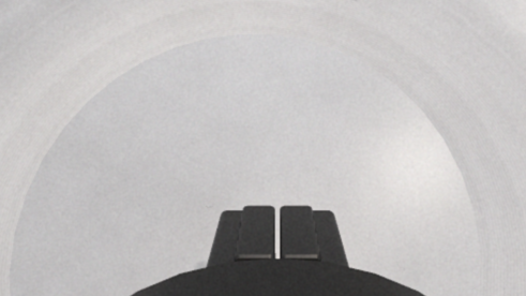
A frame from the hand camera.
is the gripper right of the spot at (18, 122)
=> Yes.
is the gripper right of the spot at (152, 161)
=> Yes.
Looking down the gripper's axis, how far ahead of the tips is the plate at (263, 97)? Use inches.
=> 1.9
